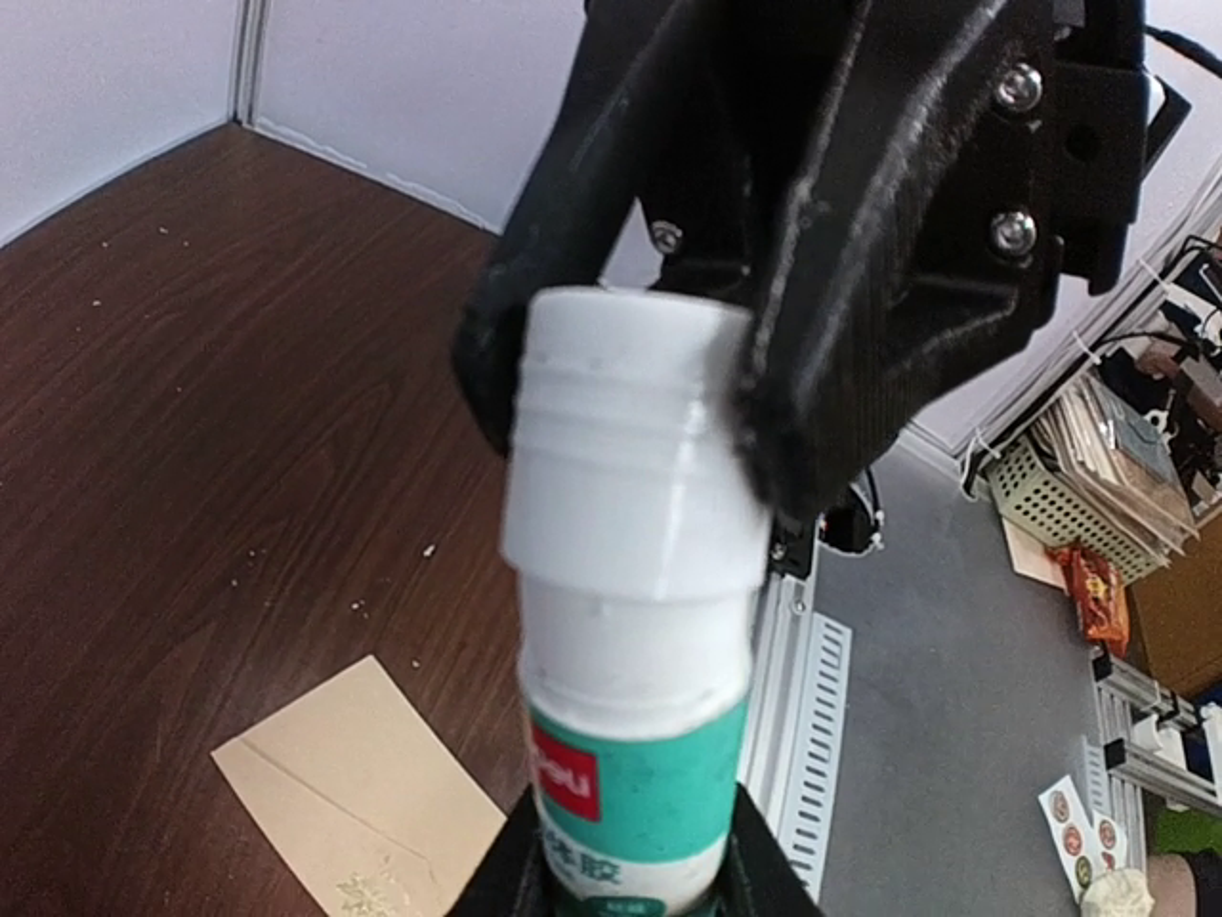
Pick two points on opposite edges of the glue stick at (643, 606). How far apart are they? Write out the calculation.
Real span ≈ 2.0 cm
Edge pixels: (519, 597), (752, 614)
Apparent span = √((752 − 519)² + (614 − 597)²) = 234 px
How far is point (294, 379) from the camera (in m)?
0.43
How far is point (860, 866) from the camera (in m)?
0.36
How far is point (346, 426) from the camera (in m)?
0.42
